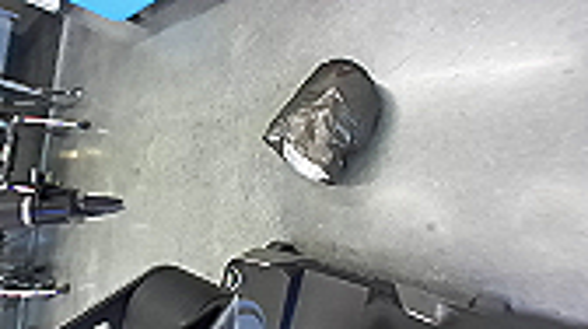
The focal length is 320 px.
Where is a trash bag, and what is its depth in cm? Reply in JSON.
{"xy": [320, 127], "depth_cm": 84.1}
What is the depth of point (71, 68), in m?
2.696
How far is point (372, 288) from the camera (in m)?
0.681
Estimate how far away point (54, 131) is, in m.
2.752
